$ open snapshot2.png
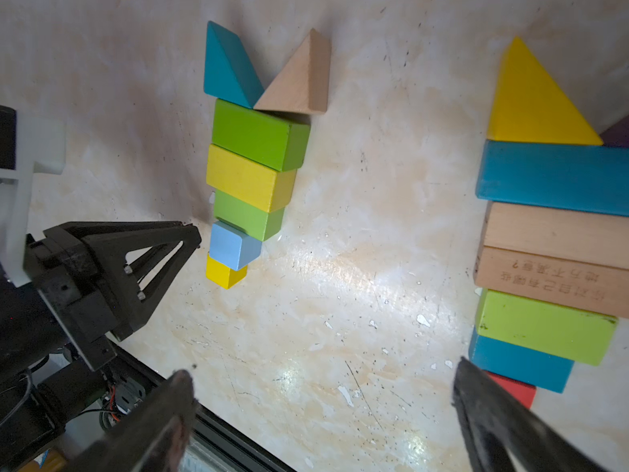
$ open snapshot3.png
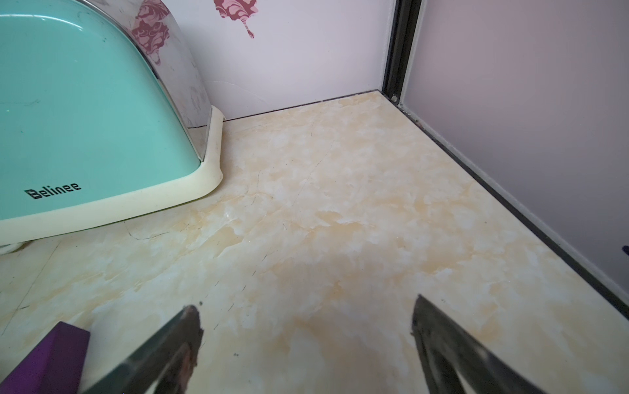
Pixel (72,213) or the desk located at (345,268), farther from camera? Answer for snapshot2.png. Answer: pixel (72,213)
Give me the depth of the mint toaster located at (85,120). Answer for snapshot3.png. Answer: approximately 18.4 cm
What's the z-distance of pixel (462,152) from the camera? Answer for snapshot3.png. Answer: approximately 33.0 cm
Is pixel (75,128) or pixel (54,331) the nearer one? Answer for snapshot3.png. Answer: pixel (54,331)
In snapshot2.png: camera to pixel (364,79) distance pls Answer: approximately 17.0 cm
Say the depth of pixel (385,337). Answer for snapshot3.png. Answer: approximately 16.6 cm
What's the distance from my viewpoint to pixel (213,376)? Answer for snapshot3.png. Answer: approximately 15.8 cm
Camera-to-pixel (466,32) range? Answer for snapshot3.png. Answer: approximately 29.7 cm
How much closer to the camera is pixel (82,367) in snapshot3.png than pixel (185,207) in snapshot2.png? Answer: 10.3 cm
